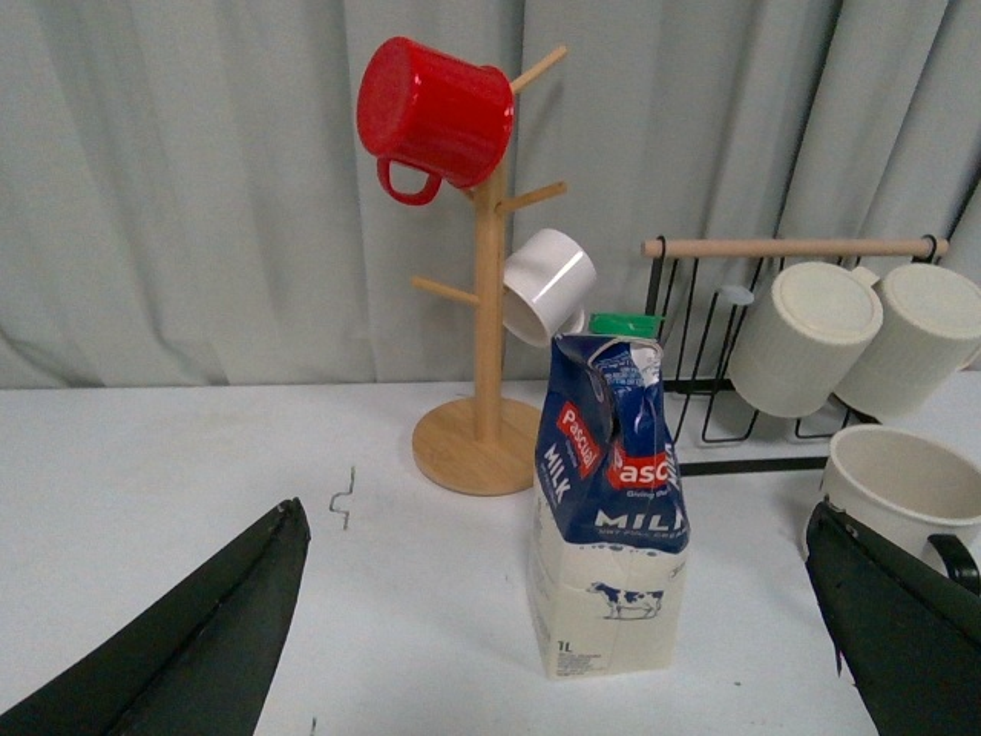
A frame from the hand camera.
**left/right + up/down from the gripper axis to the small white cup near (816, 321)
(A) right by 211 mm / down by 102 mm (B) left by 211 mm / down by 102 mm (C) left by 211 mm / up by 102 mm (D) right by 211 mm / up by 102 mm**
(A) right by 211 mm / down by 102 mm

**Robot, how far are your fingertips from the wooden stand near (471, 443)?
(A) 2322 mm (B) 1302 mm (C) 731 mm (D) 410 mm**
(D) 410 mm

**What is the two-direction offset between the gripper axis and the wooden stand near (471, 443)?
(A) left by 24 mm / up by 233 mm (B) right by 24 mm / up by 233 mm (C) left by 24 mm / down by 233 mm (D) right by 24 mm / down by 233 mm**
(C) left by 24 mm / down by 233 mm

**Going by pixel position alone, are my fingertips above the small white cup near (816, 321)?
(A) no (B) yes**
(A) no

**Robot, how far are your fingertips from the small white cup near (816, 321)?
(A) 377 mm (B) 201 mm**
(A) 377 mm

